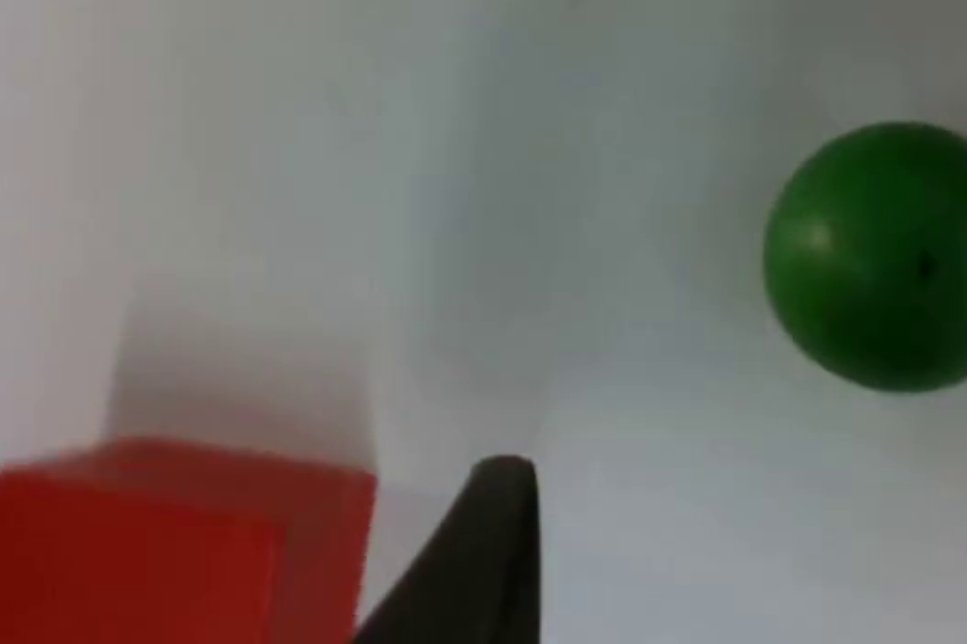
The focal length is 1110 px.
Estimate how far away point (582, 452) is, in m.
0.211
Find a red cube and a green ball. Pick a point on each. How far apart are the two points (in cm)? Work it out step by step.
Red cube: at (184, 544), depth: about 17.2 cm
Green ball: at (903, 257), depth: about 17.7 cm
Gap across the image: about 11.9 cm
Depth gap = 17.7 - 17.2 = 0.5 cm
Distance = sqrt(gap across the image^2 + depth gap^2) = sqrt(11.9^2 + 0.5^2) = 11.9 cm
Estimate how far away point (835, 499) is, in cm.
20.6
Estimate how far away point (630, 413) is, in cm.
21.1
